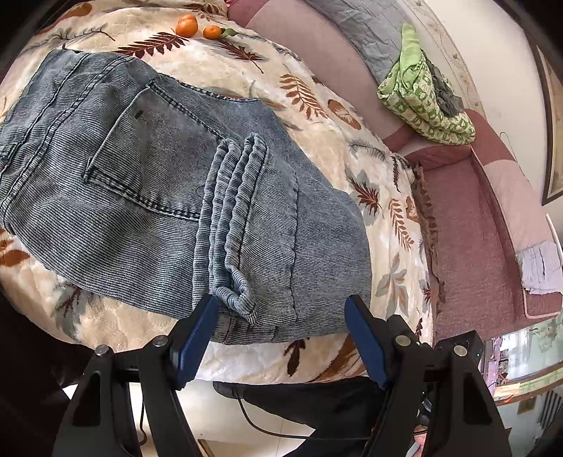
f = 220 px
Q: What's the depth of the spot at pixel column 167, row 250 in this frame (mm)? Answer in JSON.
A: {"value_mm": 125}
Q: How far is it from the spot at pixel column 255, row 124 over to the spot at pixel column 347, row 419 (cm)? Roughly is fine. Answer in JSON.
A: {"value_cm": 45}
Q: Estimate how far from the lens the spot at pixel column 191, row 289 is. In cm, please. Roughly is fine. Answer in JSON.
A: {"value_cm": 13}
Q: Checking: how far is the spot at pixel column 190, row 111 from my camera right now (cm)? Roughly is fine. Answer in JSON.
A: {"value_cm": 16}
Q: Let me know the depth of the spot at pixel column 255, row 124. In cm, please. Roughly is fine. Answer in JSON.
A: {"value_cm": 22}
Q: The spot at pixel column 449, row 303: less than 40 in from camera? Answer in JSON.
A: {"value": true}
